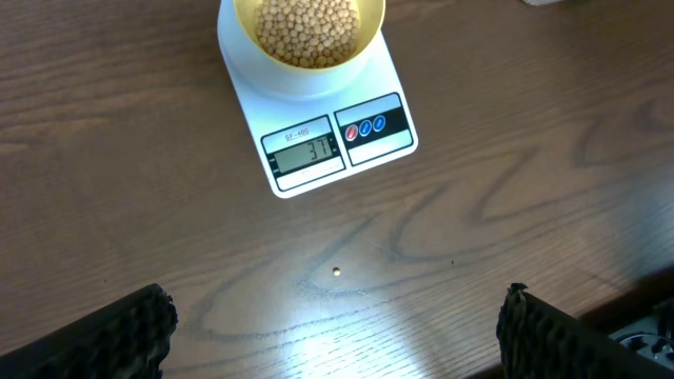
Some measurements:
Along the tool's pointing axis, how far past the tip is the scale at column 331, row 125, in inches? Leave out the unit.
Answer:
9.9
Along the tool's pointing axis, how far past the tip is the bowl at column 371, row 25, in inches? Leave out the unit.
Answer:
9.8
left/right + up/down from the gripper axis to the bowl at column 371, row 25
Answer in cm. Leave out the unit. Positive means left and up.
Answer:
(-2.6, 7.0)
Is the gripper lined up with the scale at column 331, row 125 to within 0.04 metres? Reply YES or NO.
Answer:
YES
